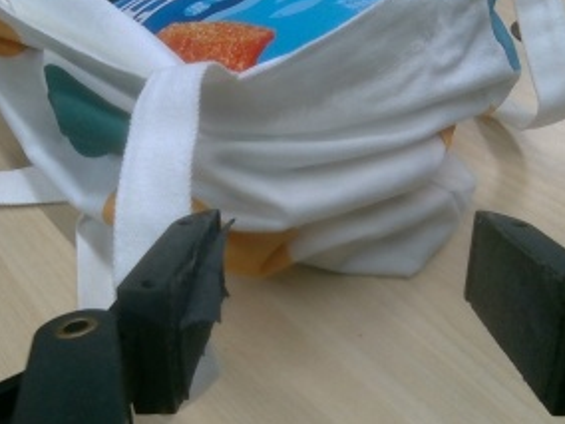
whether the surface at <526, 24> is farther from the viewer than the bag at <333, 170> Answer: yes
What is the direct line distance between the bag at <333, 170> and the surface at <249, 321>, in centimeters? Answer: 8.8 cm
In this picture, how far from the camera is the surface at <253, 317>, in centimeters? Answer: 21.0 cm
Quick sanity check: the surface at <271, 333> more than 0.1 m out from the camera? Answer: yes
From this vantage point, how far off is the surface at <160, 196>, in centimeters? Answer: 11.4 cm
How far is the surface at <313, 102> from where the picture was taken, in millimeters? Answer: 155 mm
